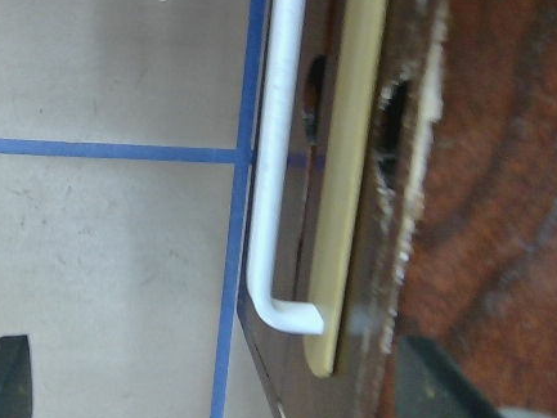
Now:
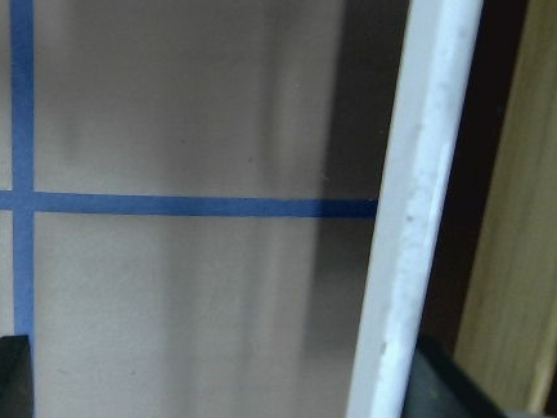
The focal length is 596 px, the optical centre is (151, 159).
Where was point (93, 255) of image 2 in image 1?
out of view
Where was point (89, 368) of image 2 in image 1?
out of view
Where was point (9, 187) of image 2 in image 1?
out of view
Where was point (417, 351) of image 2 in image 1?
on the gripper
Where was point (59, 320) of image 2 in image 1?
out of view
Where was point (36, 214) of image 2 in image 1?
out of view
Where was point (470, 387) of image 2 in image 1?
on the gripper
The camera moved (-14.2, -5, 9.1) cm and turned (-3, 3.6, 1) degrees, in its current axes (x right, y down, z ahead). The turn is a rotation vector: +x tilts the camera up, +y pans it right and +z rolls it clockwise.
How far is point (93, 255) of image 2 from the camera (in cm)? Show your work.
Same point in image 1: out of view, so can't triangulate
Depth by eye ≈ 29.3 cm
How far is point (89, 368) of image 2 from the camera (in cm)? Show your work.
Same point in image 1: out of view, so can't triangulate
Depth by eye ≈ 31.2 cm
